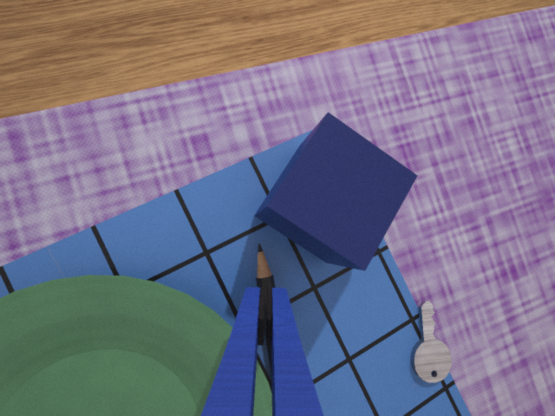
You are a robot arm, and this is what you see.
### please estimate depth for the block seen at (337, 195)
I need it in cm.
13.6 cm

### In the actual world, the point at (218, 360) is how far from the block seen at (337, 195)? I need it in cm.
9.9 cm

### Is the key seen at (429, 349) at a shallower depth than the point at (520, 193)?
Yes

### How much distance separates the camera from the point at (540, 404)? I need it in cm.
20.0 cm

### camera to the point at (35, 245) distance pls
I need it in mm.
158 mm

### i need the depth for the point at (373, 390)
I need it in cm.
18.1 cm

